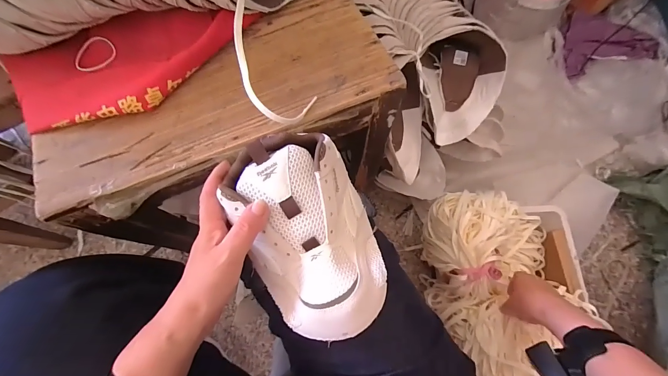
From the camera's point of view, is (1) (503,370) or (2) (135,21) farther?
(1) (503,370)

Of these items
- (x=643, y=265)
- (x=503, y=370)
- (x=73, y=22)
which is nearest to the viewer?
(x=73, y=22)

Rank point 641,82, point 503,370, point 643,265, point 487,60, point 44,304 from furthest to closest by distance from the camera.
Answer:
1. point 641,82
2. point 643,265
3. point 487,60
4. point 503,370
5. point 44,304

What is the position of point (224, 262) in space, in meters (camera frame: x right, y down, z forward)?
(-0.096, 0.065, 0.267)

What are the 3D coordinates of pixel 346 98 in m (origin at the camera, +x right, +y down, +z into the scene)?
(0.015, -0.105, 0.358)

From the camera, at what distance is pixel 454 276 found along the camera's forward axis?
0.56 metres

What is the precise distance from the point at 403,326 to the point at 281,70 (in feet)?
1.06

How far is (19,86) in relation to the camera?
14.46 inches

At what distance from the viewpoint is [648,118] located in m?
0.82

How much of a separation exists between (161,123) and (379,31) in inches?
15.85

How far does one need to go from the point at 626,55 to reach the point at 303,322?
1157 millimetres

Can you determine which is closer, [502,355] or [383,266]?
[383,266]

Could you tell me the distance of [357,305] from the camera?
0.27 m

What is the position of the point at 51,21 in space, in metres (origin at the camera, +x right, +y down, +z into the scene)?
(-0.311, -0.183, 0.336)

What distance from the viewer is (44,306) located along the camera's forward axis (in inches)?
10.98

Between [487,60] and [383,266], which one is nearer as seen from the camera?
[383,266]

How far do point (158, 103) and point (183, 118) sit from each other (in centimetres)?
3.4

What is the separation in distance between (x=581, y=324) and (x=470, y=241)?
7.86 inches

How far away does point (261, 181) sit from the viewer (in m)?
0.30

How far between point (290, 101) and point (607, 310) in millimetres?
897

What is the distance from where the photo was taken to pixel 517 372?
491 millimetres

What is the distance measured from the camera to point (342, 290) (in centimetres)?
27.7

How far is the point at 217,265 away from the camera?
269mm
